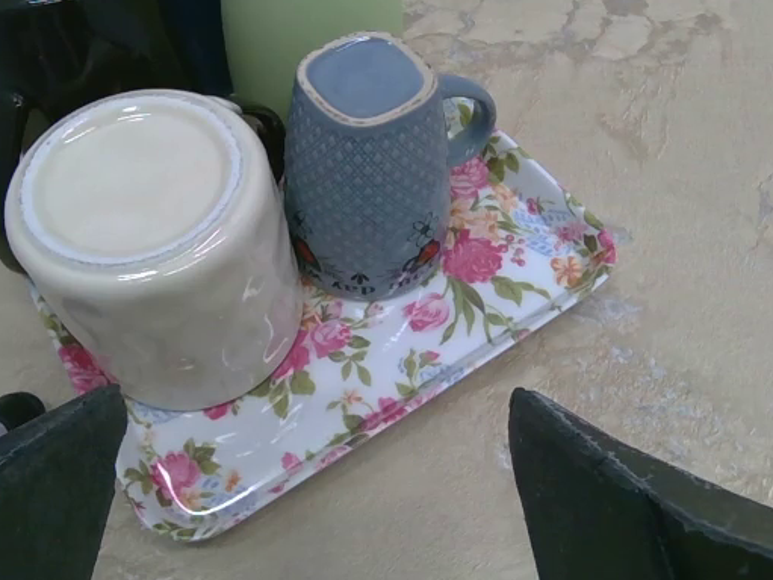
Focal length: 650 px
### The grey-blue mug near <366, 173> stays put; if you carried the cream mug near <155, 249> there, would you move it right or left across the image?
right

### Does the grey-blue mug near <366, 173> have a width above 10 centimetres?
no

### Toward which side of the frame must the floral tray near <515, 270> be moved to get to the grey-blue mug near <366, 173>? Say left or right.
left

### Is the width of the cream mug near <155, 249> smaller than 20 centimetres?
yes

